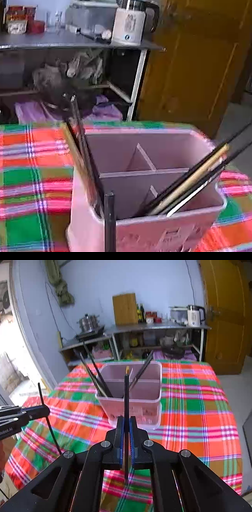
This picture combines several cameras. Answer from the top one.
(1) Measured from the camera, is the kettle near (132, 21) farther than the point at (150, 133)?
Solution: Yes
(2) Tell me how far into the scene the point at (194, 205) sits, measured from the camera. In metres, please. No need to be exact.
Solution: About 0.32 metres from the camera.
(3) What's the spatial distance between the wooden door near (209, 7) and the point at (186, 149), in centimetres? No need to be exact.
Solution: Roughly 155 centimetres.
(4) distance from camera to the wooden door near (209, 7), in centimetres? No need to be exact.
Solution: 161 centimetres, roughly.
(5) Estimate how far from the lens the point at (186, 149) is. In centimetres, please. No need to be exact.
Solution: About 34 centimetres from the camera.
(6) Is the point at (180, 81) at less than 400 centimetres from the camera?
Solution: Yes
